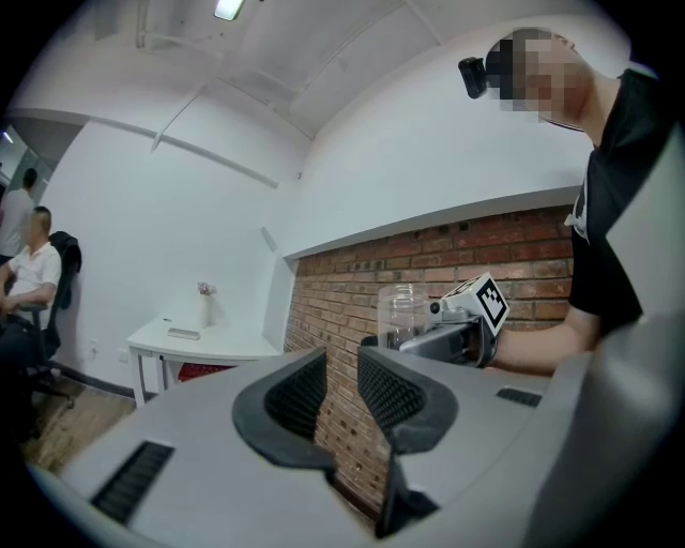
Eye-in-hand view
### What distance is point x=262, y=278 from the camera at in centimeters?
133 cm

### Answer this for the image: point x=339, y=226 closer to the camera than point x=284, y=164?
Yes

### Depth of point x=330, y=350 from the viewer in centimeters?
84 cm

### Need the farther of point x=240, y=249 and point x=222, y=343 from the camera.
Point x=240, y=249

